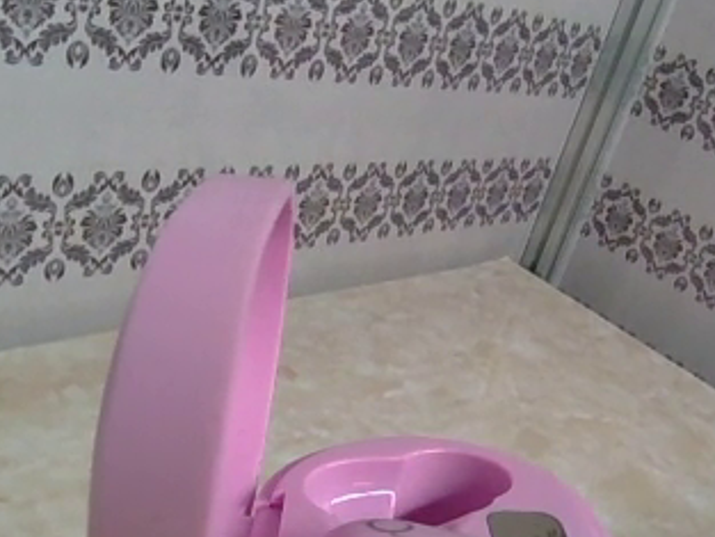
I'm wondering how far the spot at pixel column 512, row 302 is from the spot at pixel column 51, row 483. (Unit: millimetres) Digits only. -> 479
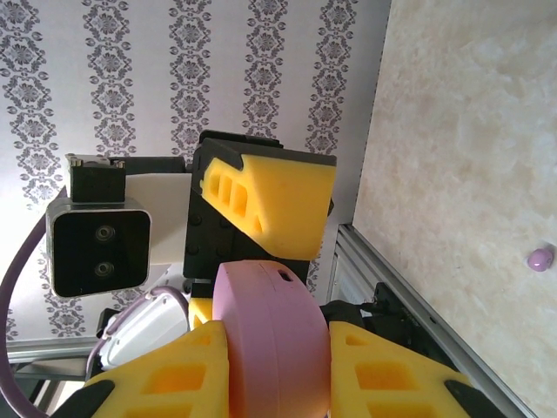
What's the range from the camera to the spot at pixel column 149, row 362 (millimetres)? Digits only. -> 70
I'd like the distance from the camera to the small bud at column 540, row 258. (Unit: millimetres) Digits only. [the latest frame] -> 310
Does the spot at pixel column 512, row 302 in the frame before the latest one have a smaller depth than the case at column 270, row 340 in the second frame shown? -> no
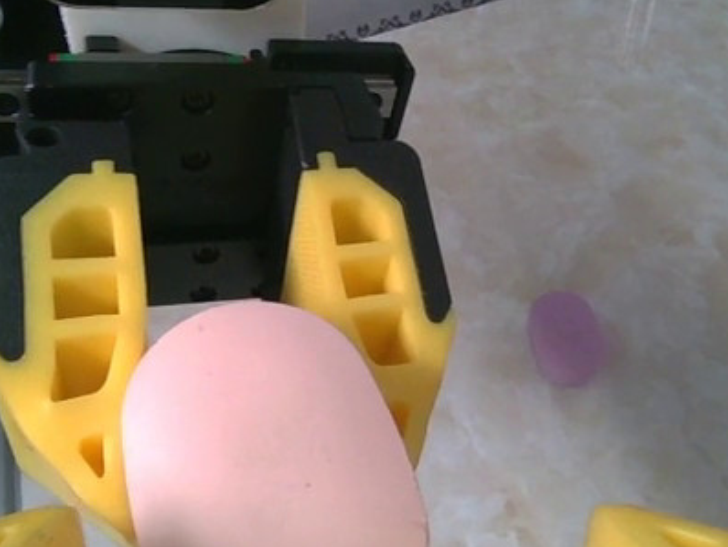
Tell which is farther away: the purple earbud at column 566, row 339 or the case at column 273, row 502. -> purple earbud
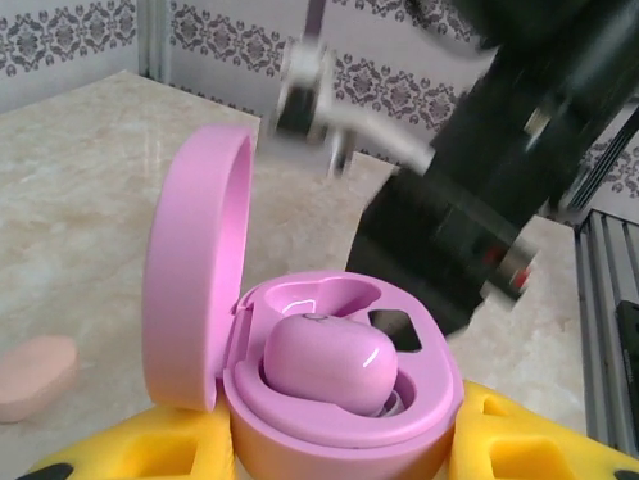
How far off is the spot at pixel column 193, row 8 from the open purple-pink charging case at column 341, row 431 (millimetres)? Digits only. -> 840
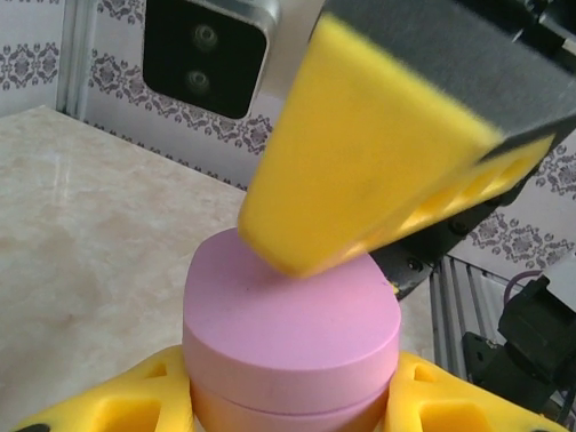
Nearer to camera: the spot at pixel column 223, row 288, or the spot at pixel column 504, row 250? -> spot at pixel column 223, row 288
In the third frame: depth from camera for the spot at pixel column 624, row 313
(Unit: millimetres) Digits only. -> 480
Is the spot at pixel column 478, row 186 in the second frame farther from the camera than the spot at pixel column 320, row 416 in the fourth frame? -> yes
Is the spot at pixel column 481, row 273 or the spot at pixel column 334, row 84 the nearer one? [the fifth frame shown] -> spot at pixel column 334, row 84
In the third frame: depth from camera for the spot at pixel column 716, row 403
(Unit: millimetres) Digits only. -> 437
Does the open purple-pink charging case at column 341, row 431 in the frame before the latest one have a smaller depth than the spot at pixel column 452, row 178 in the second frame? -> yes
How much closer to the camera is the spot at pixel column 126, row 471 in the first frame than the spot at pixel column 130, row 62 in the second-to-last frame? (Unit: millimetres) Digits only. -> 755
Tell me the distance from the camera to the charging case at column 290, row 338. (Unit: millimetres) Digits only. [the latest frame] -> 69
